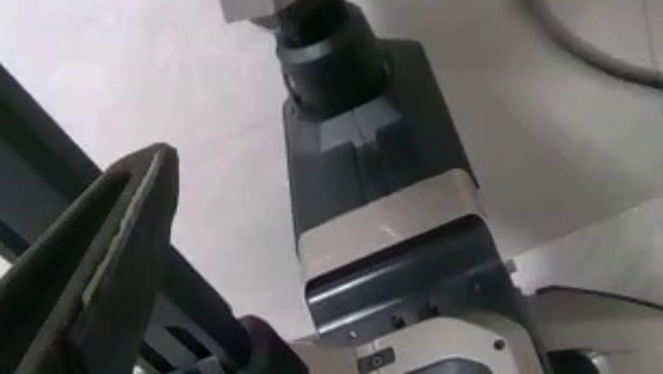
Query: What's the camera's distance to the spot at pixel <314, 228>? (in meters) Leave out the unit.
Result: 0.653
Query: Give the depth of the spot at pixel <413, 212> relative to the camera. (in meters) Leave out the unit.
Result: 0.599
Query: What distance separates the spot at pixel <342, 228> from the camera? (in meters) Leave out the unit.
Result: 0.630
